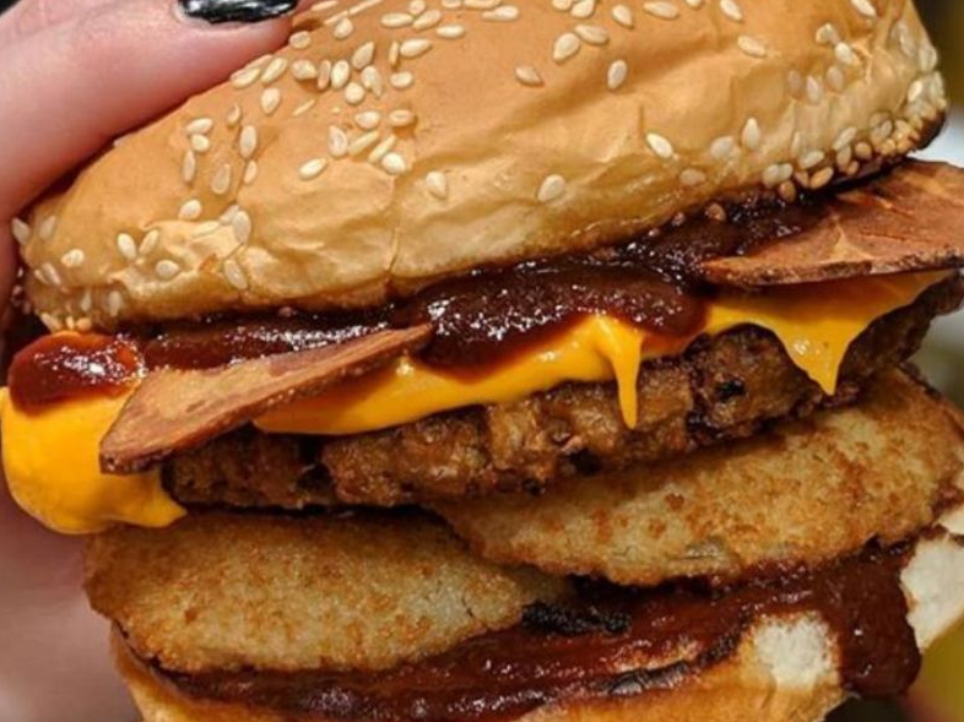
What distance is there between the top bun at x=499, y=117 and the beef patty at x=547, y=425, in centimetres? 3.5cm
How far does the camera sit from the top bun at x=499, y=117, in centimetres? 22.0cm
